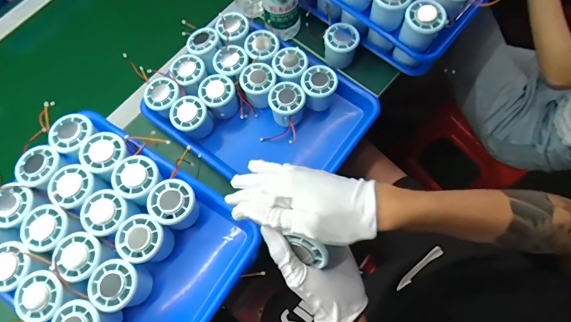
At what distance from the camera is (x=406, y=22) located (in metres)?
0.51

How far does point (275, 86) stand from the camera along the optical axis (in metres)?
0.55

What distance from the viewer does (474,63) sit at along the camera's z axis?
0.79 metres

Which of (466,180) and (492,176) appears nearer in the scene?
(492,176)

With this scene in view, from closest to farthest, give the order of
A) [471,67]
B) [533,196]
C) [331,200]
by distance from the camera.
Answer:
[331,200]
[533,196]
[471,67]

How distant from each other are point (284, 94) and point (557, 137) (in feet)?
1.88

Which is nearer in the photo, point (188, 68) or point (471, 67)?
point (188, 68)

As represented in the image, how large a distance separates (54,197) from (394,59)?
0.54 m

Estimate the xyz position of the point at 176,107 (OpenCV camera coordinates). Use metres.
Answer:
(-0.170, -0.083, 0.540)

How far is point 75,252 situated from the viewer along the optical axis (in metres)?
0.42

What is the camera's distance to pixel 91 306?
1.297 feet

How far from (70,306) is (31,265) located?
7.3cm

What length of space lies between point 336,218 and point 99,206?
0.31 m

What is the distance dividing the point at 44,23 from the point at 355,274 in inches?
34.72

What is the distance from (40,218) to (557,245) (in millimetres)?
593

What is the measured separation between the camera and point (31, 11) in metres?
0.72

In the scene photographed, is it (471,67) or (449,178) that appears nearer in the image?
(471,67)

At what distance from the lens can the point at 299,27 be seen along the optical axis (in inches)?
25.11

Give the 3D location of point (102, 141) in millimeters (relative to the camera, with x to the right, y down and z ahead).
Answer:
(-242, -26, 457)

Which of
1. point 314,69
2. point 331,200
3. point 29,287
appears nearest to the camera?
point 331,200

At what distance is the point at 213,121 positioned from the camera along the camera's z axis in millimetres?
593

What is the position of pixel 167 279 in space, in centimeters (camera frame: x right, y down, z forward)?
(-15.6, 15.7, 46.0)

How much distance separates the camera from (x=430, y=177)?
115.6 centimetres
